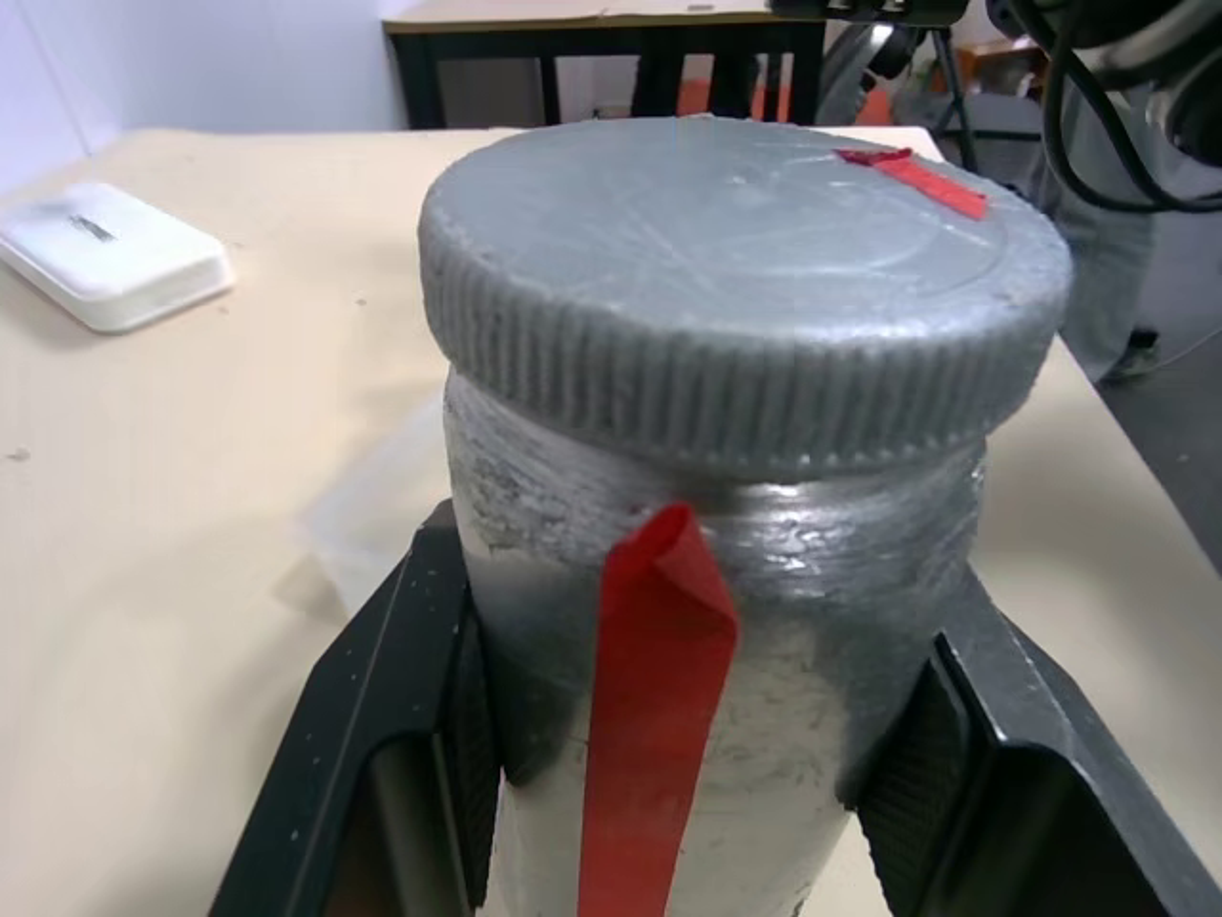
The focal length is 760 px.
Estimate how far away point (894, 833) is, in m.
0.069
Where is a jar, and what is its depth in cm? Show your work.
Position in the image: (764, 746)
Opposite edges: (457, 517), (976, 517)
Span in the image = 976 − 457 = 519 px
Physical span ≈ 4.2 cm
Depth = focal length × physical span / span in the image = 760 × 4.2 / 519 = 6.2 cm
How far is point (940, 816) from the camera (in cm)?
6.2
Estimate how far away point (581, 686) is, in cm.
6.1
